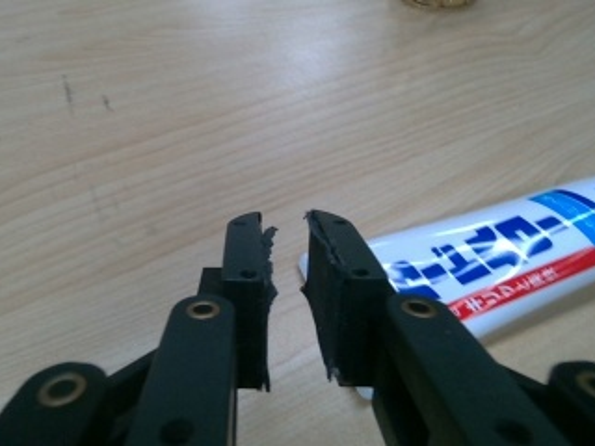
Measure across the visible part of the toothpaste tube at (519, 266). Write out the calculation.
Real size ≈ 4.6 cm
Edges: (502, 204), (532, 311)
Size in the image = √((532 - 502)² + (311 - 204)²) = 111 px
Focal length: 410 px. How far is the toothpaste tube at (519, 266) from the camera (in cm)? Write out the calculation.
Depth = focal length · real size / size in the image = 410 · 4.6 / 111 = 17.0 cm
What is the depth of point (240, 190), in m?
0.207
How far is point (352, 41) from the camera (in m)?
0.283
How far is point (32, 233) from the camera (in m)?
0.191
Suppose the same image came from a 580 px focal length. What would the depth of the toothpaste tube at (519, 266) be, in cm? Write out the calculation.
Depth = focal length · real size / size in the image = 580 · 4.6 / 111 = 24.0 cm
